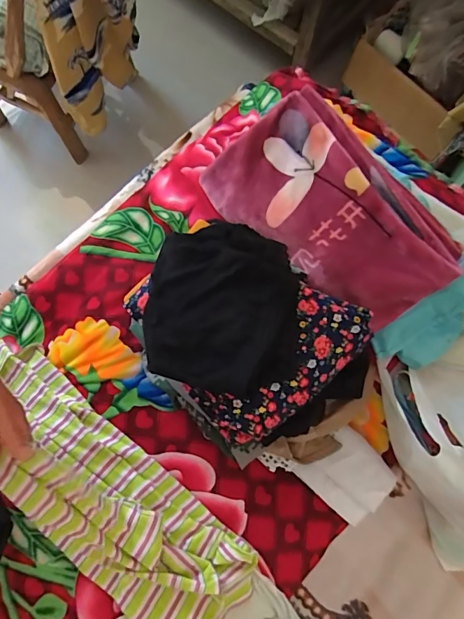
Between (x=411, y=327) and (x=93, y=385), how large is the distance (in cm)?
47.8

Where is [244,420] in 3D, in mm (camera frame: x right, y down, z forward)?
(14, 128, 468)

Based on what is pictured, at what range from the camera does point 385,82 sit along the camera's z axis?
1.149m

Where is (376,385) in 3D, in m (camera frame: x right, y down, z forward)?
(0.219, 0.117, 0.623)

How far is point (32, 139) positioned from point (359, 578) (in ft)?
5.144

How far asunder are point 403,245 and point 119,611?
2.036ft

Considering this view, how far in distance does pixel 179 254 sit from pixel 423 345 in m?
0.358

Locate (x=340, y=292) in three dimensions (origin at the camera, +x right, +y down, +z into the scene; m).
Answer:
(0.143, -0.022, 0.539)

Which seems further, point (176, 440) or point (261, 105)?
point (261, 105)

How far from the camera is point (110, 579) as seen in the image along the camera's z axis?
0.565 meters

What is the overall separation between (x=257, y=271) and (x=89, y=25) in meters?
0.846

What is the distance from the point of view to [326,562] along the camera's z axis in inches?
25.30

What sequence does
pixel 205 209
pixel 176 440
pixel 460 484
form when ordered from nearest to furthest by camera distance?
pixel 460 484, pixel 176 440, pixel 205 209

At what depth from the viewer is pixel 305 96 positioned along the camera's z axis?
582 mm

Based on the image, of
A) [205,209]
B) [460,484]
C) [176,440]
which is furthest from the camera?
[205,209]

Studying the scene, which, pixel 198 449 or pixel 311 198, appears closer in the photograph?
pixel 311 198

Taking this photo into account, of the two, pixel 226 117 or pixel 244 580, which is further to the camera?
pixel 226 117

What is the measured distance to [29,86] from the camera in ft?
3.512

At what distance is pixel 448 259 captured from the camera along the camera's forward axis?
0.509 m

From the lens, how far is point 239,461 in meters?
0.550

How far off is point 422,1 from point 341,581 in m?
1.353

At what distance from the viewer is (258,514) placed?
1.966ft

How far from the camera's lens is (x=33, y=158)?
147.3 cm
